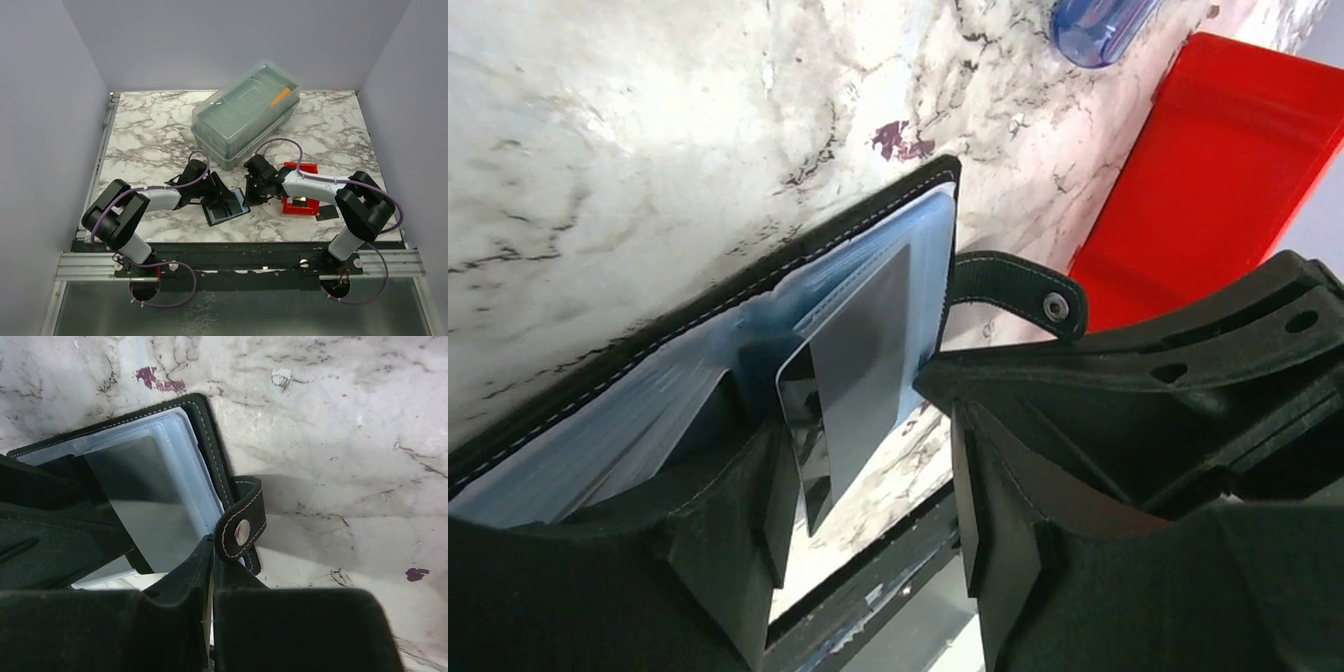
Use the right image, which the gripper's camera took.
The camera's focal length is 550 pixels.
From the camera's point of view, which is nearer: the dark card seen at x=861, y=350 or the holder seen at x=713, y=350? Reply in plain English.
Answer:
The nearer to the camera, of the dark card seen at x=861, y=350 and the holder seen at x=713, y=350, is the holder.
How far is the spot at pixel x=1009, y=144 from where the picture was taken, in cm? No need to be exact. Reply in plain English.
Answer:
Along the camera's viewing axis, the spot at pixel x=1009, y=144 is 18 centimeters out.
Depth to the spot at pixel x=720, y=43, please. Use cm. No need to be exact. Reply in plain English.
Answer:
The spot at pixel x=720, y=43 lies at roughly 9 centimeters from the camera.
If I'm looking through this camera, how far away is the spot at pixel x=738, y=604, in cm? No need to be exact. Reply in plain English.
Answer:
In this image, the depth of the spot at pixel x=738, y=604 is roughly 9 centimeters.
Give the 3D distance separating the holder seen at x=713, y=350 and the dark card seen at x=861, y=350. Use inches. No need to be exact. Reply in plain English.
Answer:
The holder seen at x=713, y=350 and the dark card seen at x=861, y=350 sit about 2 inches from each other.
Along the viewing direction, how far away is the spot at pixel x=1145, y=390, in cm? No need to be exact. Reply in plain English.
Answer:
The spot at pixel x=1145, y=390 lies at roughly 15 centimeters from the camera.
